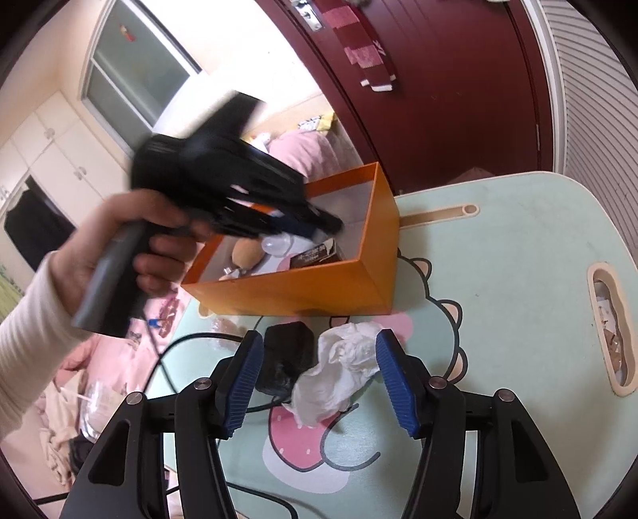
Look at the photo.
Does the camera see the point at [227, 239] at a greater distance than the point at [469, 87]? no
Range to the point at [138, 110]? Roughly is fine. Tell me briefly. The point at [138, 110] sits 98 centimeters from the camera.
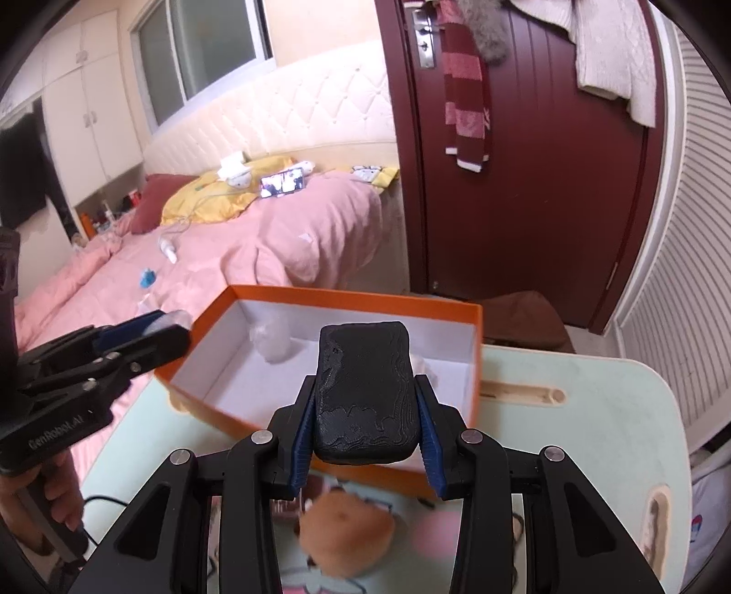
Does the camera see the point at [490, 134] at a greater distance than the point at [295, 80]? no
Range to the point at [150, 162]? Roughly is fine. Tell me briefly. The point at [150, 162] sits 130 centimeters from the camera.
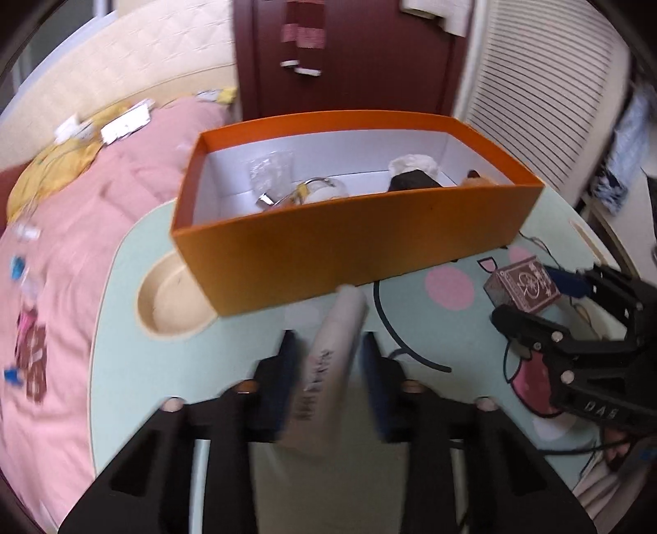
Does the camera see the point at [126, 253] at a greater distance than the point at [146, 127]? no
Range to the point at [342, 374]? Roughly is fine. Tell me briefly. The point at [342, 374] sits 11 centimeters from the camera.
